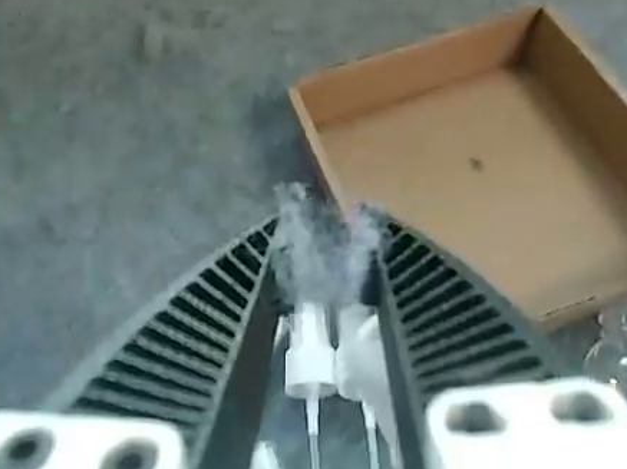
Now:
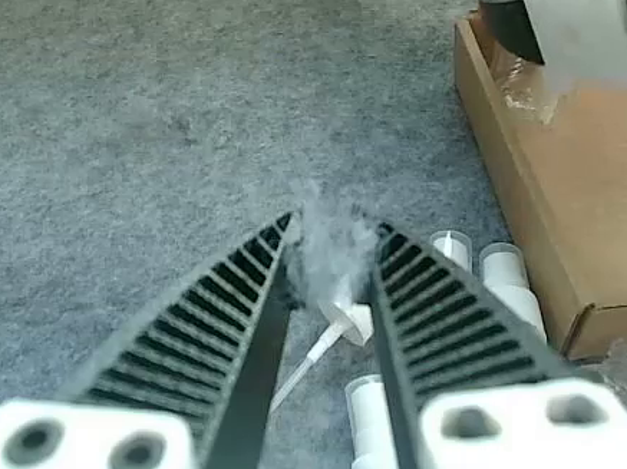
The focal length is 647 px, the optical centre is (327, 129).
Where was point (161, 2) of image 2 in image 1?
[3, 89]
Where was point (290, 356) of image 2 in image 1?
hidden
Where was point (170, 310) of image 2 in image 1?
on the gripper
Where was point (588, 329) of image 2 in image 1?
hidden
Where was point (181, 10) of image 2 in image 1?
[25, 96]
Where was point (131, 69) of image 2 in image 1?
out of view
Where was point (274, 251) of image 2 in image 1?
on the gripper
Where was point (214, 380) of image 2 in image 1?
on the gripper
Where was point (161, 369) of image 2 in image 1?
on the gripper
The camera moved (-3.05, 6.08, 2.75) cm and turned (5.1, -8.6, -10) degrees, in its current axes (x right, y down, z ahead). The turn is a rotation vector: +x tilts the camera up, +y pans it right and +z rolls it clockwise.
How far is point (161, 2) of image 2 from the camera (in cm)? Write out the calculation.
In image 1: (3, 89)
Lens distortion: small
Without the rotation = (3, 89) rotated by (-5.1, 8.6, 10) degrees = (124, 103)
Shift in y = 103 - 2 = 101 px
Pixels from centre = 103 - 129 = -26 px
Depth = (focal length * move down - pixels from centre * move ahead) / shift = (647 * 6.08 - (-26) * 2.75) / 101 = (3933.76 - (-71.5)) / 101 = 4005.26 / 101 = 39.7 cm
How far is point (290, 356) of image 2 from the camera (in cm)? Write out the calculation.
In image 1: hidden, so can't triangulate
Estimated depth ~ 24.3 cm
